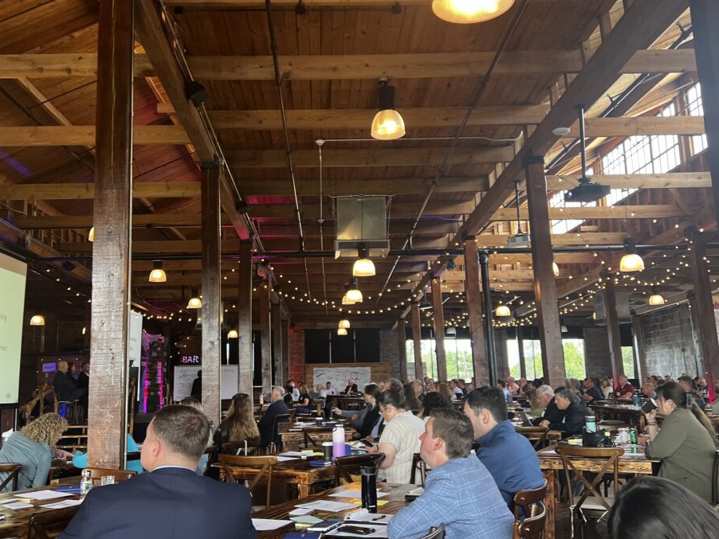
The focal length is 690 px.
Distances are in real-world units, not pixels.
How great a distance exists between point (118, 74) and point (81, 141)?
3.68 meters

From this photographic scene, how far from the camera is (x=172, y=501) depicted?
218cm

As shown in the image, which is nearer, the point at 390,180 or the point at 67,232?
the point at 390,180

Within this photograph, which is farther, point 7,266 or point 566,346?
point 566,346

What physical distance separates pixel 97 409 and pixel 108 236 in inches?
43.4

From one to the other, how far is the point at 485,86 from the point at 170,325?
2035 centimetres

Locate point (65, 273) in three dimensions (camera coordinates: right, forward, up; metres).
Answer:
(-6.12, 14.04, -0.09)

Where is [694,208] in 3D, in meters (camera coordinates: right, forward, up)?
(6.64, 14.14, 1.21)

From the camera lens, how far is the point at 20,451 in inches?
195

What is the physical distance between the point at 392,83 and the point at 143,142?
3.05 metres

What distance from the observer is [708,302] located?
1451 centimetres

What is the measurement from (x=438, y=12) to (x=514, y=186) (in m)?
7.40

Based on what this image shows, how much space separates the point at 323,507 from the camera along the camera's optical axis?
357 cm

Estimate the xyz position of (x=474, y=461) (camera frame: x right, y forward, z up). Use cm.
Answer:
(47, 290, -79)

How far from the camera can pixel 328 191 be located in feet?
37.6

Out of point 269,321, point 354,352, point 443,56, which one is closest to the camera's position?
point 443,56

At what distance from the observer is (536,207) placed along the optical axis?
9.41 meters

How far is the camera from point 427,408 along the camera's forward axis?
278 inches

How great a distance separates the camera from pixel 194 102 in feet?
22.5

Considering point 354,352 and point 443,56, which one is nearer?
point 443,56

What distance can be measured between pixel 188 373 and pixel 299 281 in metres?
4.34

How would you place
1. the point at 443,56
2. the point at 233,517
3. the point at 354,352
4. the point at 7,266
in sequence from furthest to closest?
the point at 354,352 → the point at 7,266 → the point at 443,56 → the point at 233,517

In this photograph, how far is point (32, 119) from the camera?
9.00 meters
